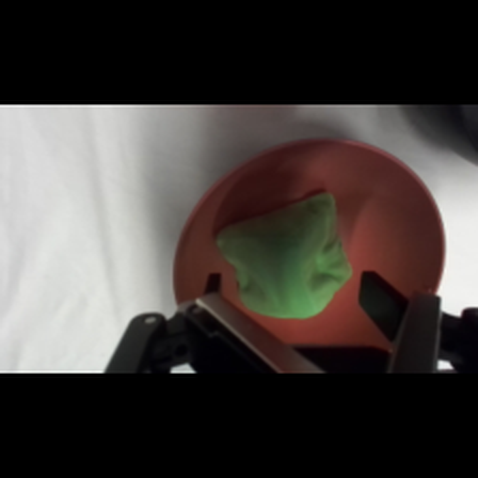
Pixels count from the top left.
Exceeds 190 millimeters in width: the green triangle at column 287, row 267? no
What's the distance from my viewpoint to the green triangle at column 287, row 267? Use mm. Around 180 millimeters.
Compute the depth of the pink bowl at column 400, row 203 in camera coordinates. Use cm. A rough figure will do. Depth: 17 centimeters.
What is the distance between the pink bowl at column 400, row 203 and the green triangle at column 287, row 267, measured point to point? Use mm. Straight line: 85 millimeters.
